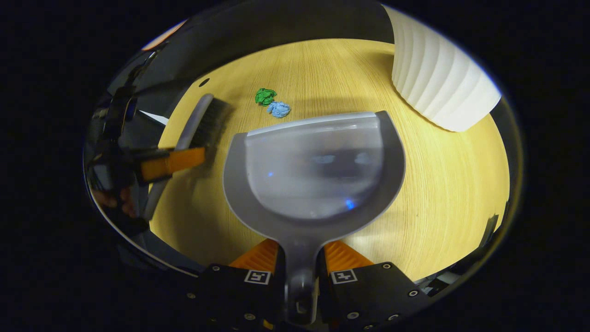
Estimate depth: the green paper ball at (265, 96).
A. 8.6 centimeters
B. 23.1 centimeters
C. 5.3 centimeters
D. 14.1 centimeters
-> B
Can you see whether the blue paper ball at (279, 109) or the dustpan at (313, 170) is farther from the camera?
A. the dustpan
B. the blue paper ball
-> B
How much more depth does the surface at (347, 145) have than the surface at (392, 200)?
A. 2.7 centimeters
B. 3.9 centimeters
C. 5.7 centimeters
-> C
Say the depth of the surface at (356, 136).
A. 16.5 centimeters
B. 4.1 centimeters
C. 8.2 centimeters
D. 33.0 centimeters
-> A
